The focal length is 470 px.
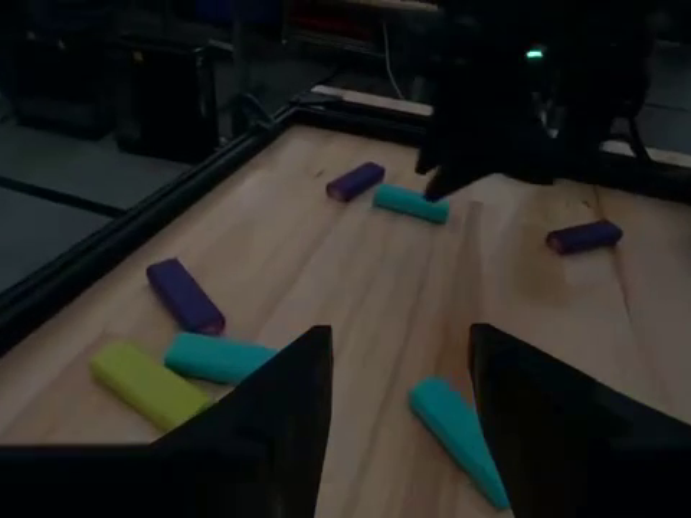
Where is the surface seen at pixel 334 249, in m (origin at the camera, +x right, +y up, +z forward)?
(-0.009, 0.008, 0.403)

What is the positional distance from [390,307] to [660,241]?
1.025ft

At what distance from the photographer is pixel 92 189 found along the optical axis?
2077 millimetres

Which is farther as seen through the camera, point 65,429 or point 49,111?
point 49,111

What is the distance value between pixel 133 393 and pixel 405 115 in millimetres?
517

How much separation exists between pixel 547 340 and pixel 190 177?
0.349 meters

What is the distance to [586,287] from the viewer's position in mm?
386

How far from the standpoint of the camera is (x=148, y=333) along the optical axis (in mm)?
308

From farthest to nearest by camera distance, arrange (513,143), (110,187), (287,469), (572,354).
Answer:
(110,187), (572,354), (513,143), (287,469)

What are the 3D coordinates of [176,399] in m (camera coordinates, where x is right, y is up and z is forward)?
(-0.092, -0.076, 0.254)

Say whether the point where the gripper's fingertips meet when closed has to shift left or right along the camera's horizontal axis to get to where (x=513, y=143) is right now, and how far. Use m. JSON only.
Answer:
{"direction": "right", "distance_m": 0.092}

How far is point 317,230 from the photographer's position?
1.393ft

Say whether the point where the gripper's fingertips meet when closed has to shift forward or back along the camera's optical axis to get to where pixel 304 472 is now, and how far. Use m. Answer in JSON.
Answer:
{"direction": "back", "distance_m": 0.033}

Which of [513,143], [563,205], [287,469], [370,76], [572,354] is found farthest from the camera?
[370,76]

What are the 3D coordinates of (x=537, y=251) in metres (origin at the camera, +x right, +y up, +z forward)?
(0.178, 0.007, 0.426)

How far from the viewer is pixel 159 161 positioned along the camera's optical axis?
2.342 m

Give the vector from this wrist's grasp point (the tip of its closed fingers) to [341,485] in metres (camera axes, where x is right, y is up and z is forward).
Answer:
(-0.015, -0.094, 0.124)

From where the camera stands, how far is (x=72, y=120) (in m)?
2.483

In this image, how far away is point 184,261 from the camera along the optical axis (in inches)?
14.71

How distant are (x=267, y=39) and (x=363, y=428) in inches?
147.94

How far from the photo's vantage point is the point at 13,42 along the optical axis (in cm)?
236.4

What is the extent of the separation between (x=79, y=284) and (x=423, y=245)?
0.273 metres

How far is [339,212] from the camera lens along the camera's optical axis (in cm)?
45.4

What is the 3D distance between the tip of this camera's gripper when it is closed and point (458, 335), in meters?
0.231

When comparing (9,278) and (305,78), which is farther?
(305,78)

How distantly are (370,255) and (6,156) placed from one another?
8.316 ft

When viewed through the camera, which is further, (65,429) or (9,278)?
(9,278)
